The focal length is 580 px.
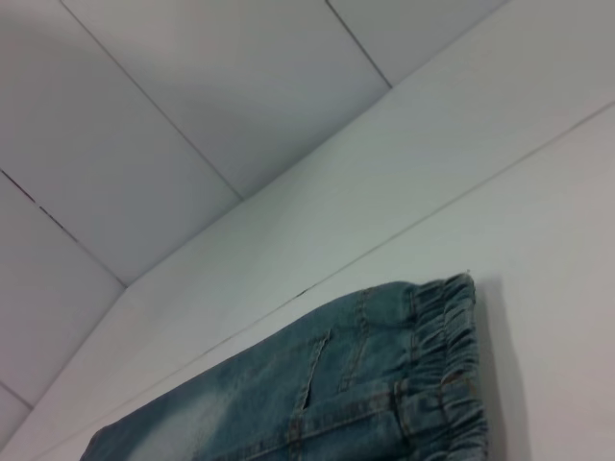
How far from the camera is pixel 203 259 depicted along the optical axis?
3.487ft

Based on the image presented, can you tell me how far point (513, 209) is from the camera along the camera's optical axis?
0.435 meters

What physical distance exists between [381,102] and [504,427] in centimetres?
83.5

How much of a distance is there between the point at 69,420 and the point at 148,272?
0.534 metres

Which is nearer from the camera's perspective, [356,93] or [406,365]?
[406,365]

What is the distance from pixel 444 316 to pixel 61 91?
1031 mm

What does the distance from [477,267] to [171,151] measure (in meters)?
0.893

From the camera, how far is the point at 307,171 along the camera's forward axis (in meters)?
1.037

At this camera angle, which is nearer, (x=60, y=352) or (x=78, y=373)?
(x=78, y=373)

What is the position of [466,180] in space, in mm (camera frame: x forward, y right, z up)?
(537, 141, 48)

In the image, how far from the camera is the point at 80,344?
1208mm

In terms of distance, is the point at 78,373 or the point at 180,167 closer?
the point at 78,373

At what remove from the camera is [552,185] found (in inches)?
16.75

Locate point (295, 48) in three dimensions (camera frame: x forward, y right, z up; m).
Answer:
(1.043, -0.032, 0.328)

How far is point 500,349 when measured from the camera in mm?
325

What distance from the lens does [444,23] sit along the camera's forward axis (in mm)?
989

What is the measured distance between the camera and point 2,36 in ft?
3.610
